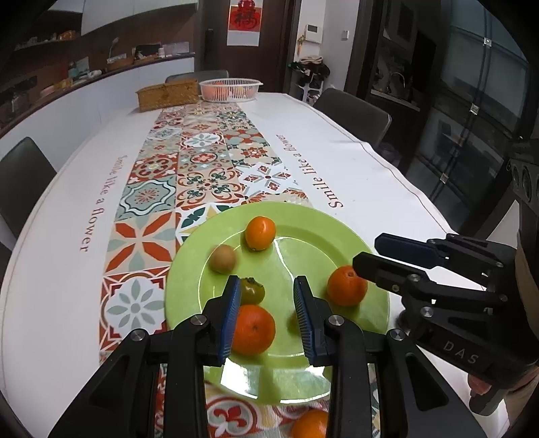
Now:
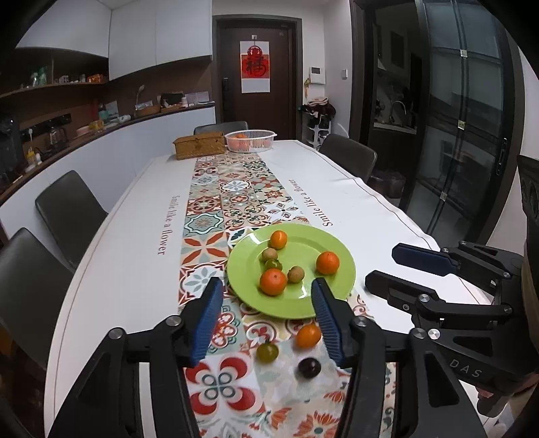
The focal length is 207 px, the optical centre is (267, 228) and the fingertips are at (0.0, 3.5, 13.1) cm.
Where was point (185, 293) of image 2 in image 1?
[107, 329]
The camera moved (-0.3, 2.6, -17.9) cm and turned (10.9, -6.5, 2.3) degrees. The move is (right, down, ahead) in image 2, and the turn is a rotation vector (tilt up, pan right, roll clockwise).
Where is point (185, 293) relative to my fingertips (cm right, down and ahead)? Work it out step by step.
Same point in image 1: (107, 329)
Lens distortion: too large to triangulate
Depth by eye: about 31.8 cm
Right of the camera: about -13.8 cm
Down from the camera: about 10.9 cm
From the fingertips = (right, down, depth) - fingertips = (-13.8, 10.9, 31.8) - (0.0, 3.5, 13.1) = (-13.8, 7.4, 18.7) cm
If I closed now, would that point be between the fingertips? no
